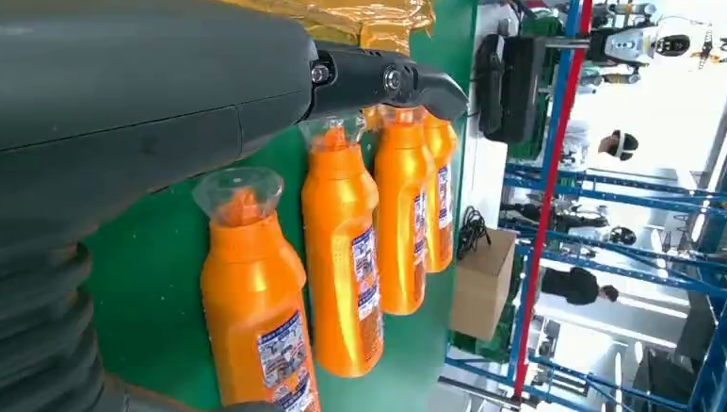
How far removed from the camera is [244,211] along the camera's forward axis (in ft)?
0.90

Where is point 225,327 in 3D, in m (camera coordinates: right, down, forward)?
(-0.099, 0.087, 0.289)

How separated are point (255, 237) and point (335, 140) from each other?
13.1 cm

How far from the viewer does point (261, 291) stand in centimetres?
28.6

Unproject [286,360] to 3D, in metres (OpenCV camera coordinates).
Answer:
(-0.059, 0.119, 0.311)

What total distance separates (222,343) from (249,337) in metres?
0.02

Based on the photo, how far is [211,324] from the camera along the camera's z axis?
0.986 ft

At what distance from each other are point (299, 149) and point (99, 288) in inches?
8.07

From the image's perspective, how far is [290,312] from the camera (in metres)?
0.30

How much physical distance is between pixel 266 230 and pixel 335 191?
3.96 inches

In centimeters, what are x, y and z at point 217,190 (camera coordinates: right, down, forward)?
(-9.8, -1.0, 26.9)

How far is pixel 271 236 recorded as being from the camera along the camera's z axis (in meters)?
0.29

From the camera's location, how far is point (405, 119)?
478 mm

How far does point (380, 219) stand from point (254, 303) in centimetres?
25.0

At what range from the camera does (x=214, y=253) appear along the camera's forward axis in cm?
28.7

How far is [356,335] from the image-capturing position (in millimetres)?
425

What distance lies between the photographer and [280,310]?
29.6 centimetres
